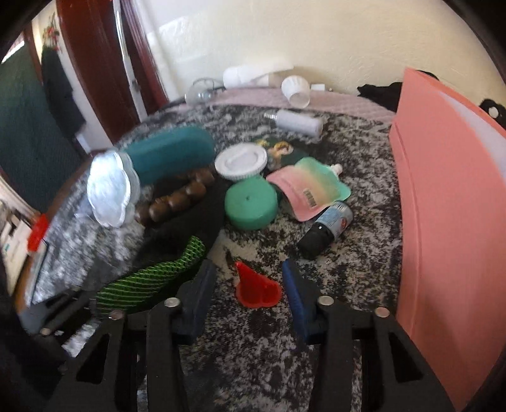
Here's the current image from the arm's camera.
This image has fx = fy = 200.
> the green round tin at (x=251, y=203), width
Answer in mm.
54mm
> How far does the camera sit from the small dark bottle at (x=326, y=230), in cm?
15.4cm
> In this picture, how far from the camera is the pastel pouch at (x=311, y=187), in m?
0.190m
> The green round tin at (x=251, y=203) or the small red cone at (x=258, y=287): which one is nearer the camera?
The small red cone
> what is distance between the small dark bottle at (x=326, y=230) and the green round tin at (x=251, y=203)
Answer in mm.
74mm
